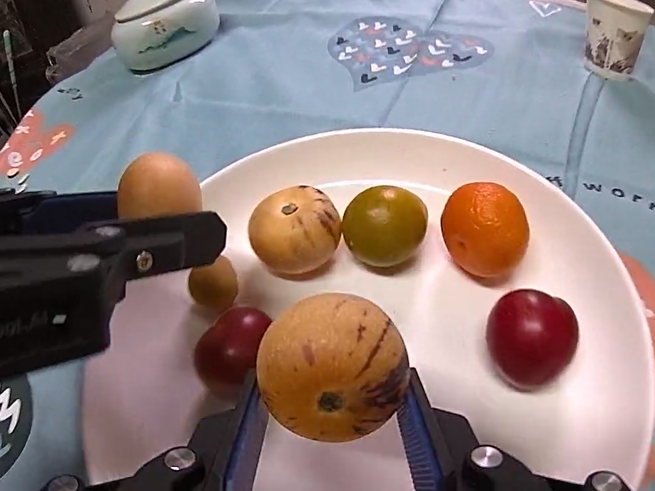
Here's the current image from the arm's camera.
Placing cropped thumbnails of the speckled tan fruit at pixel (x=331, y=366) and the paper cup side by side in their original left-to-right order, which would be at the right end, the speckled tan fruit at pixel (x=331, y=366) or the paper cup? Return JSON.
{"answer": "the paper cup"}
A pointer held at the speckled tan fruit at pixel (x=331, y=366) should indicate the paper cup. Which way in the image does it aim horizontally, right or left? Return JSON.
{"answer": "right"}
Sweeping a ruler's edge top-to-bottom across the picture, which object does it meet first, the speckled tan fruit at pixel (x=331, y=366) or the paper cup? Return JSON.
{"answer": "the paper cup"}
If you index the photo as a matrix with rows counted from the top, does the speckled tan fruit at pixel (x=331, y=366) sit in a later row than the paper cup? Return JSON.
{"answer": "yes"}
